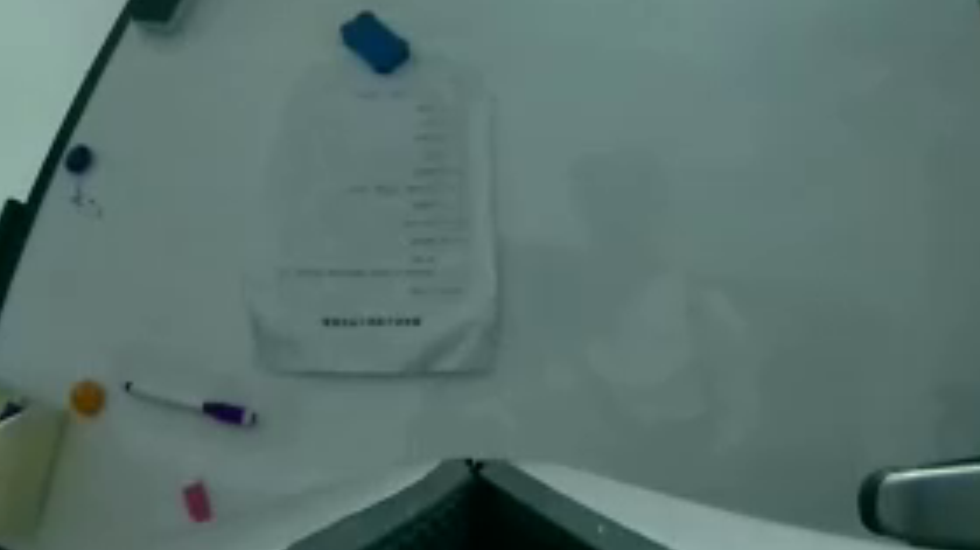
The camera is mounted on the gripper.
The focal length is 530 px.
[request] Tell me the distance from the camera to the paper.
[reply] 43.4 centimeters
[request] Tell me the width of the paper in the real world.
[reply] 19.8 centimeters
